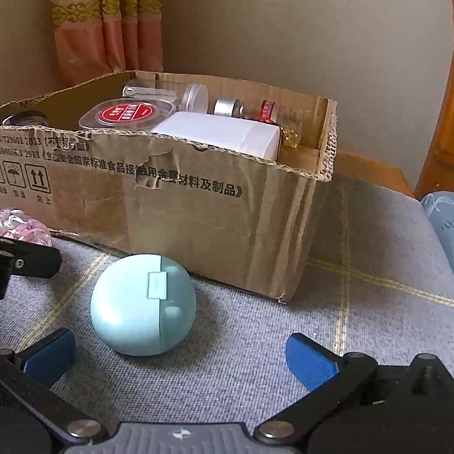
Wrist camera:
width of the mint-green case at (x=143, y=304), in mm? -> ~51 mm
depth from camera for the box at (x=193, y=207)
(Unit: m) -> ~0.155 m
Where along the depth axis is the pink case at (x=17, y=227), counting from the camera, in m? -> ~0.183 m
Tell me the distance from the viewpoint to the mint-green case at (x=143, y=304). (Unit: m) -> ~0.145 m
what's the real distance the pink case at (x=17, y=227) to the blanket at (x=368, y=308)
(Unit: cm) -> ~21.8 cm
